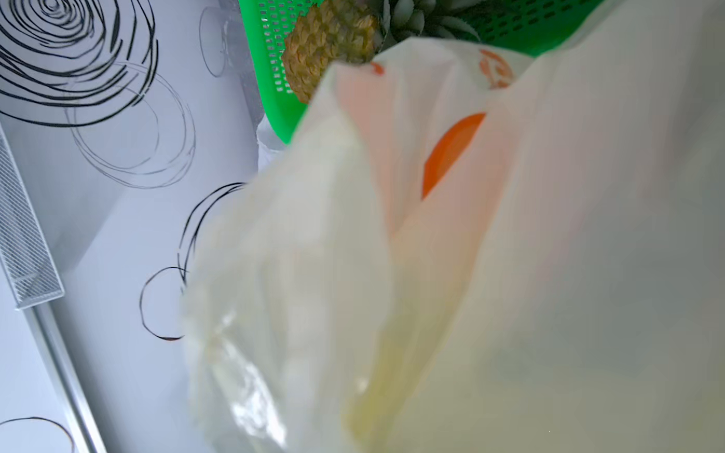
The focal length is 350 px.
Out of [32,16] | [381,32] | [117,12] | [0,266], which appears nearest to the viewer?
[381,32]

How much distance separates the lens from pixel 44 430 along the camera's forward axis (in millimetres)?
478

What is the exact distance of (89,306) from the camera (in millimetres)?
526

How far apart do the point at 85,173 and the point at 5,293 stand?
0.638 ft

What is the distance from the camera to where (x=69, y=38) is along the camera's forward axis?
21.10 inches

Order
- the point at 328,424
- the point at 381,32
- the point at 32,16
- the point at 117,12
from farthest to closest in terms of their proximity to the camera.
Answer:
the point at 117,12 > the point at 32,16 > the point at 381,32 > the point at 328,424

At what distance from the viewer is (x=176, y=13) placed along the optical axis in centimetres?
64.2

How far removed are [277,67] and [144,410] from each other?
0.562 m

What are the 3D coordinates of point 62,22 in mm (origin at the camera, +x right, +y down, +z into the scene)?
(-471, -298, 532)

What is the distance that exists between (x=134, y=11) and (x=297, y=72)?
454mm

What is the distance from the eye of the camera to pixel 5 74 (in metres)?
0.484

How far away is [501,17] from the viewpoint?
0.867 ft

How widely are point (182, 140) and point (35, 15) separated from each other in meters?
0.252

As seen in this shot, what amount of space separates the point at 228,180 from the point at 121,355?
34.3cm

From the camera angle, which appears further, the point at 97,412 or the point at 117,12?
the point at 117,12

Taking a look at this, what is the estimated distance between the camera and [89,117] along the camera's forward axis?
546 millimetres

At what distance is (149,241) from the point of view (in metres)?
0.588

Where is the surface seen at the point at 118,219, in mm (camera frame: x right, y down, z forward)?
(-409, -11, 562)

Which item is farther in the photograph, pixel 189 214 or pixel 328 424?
pixel 189 214

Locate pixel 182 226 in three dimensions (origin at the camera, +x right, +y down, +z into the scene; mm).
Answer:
(-333, 1, 626)

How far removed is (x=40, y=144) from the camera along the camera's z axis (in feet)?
1.653

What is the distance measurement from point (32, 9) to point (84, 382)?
53.7 cm

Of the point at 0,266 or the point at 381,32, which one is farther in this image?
the point at 0,266
